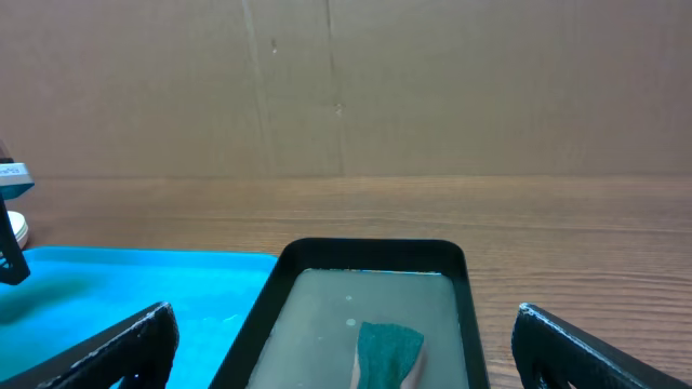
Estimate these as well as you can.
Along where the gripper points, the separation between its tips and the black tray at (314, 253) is 26 cm.
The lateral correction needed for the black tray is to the left.
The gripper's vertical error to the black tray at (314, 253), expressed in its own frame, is 16 cm down.
